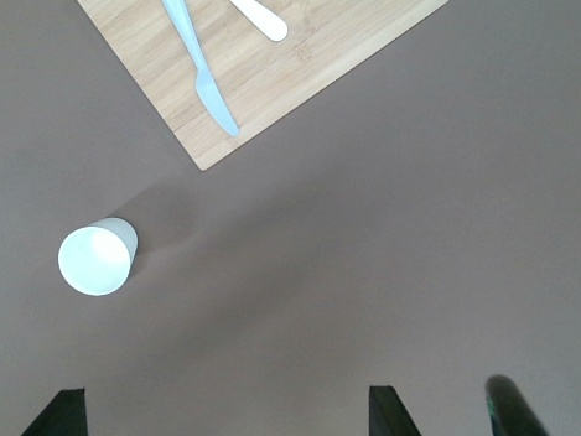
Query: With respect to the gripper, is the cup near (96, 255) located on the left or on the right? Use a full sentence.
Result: The side of the gripper that the cup near (96, 255) is on is the left.
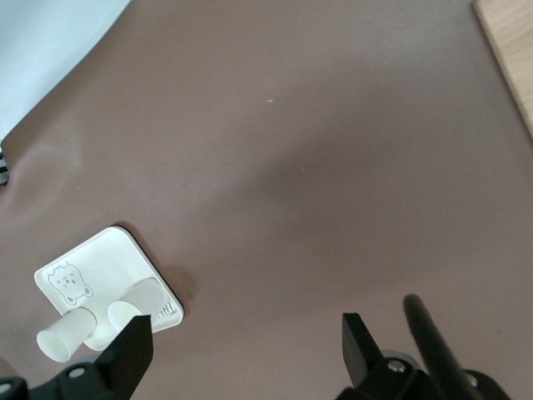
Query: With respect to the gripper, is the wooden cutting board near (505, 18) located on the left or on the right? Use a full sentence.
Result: The side of the gripper that the wooden cutting board near (505, 18) is on is the right.
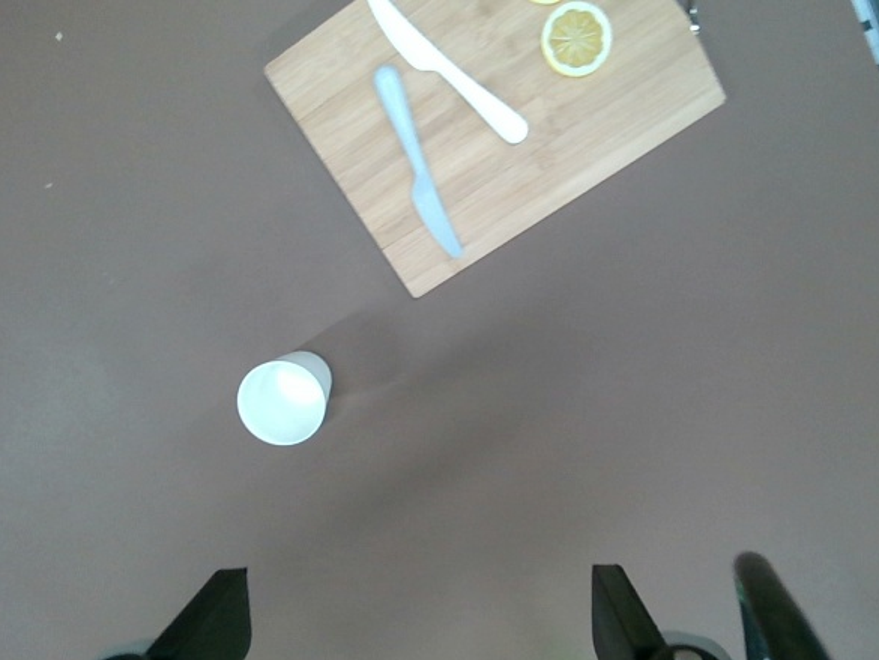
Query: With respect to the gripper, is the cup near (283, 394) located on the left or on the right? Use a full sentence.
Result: The side of the gripper that the cup near (283, 394) is on is the left.
